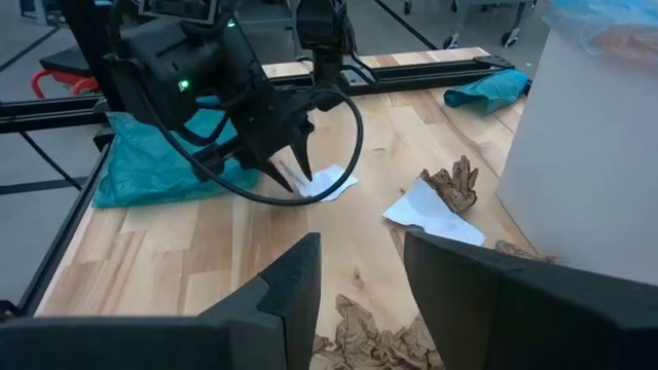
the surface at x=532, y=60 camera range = 267 cm
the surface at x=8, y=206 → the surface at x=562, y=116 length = 211 cm
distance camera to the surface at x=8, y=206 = 153 cm
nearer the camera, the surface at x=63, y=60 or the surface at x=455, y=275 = The surface at x=455, y=275
